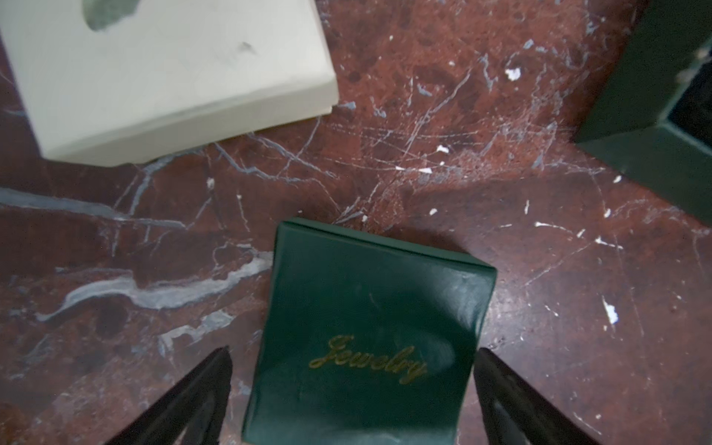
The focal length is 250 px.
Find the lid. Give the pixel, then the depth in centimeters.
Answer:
(366, 308), 9.1 centimeters

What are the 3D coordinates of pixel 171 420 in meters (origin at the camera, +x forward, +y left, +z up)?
(0.066, 0.048, -0.049)

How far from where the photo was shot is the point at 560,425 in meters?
0.061

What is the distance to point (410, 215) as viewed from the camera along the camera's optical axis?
11.2cm

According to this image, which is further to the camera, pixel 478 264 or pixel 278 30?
pixel 478 264

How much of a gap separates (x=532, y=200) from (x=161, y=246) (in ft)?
0.546

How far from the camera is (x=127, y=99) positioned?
0.070 m

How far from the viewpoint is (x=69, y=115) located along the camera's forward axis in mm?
70

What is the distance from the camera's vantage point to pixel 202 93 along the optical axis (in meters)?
0.070

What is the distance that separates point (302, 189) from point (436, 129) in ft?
0.208

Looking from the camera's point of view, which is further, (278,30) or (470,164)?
(470,164)

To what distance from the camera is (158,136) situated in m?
0.081

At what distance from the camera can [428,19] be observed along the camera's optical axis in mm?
105

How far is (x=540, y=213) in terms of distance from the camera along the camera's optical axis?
113mm

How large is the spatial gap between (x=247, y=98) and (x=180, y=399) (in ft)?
0.268

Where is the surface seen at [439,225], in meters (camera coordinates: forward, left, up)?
(0.112, -0.038, -0.002)

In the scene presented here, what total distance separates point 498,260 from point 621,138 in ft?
0.196

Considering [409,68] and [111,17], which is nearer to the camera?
[111,17]
